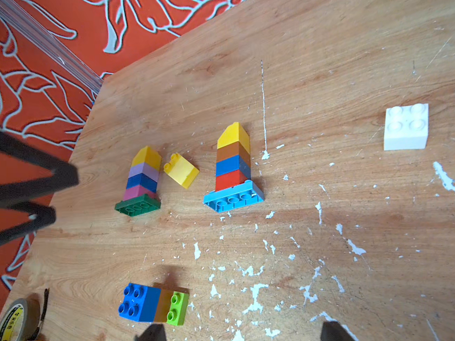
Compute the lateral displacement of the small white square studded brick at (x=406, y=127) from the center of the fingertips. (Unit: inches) Right: 5.6 inches.
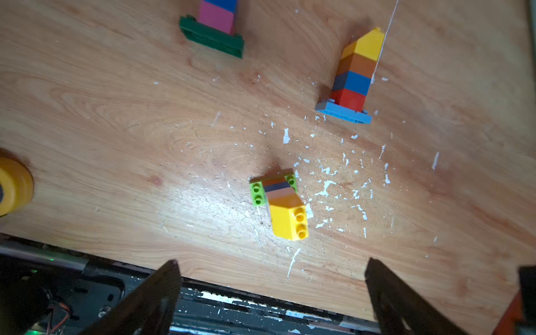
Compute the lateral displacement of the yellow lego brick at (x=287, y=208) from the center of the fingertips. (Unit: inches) Right: 0.6 inches.
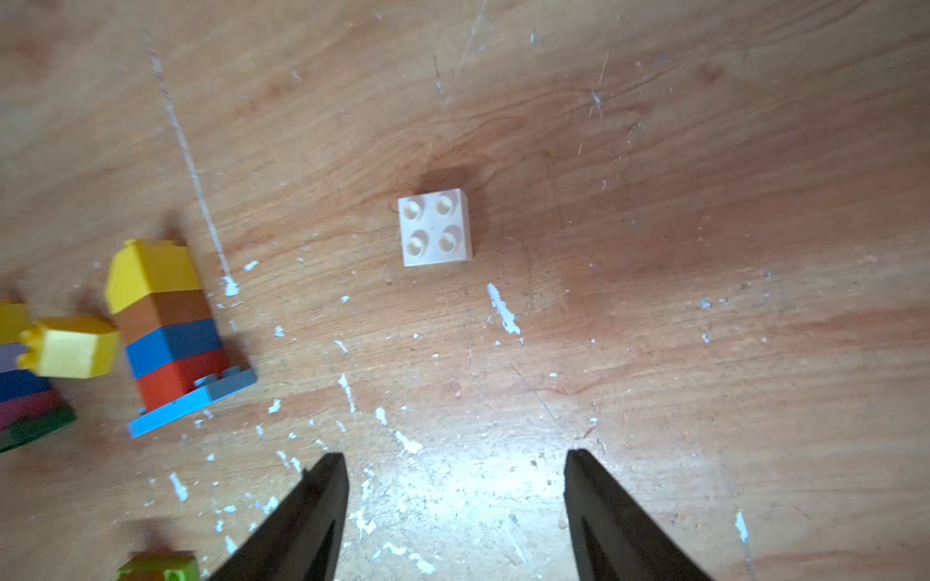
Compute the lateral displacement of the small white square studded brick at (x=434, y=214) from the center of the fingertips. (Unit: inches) Left: 0.4 inches.
